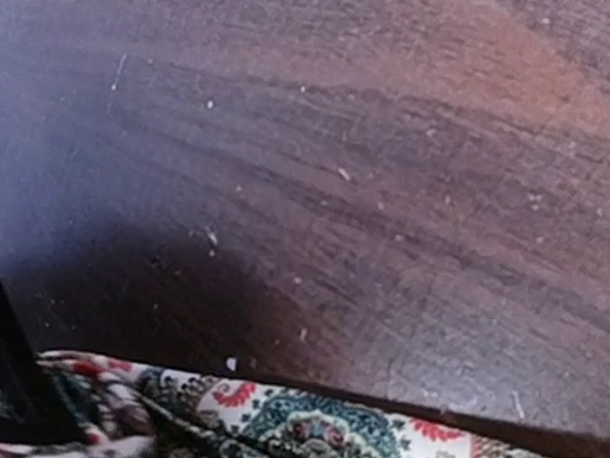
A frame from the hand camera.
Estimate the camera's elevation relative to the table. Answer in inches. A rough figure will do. 3 inches.
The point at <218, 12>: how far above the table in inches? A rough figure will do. 0 inches.
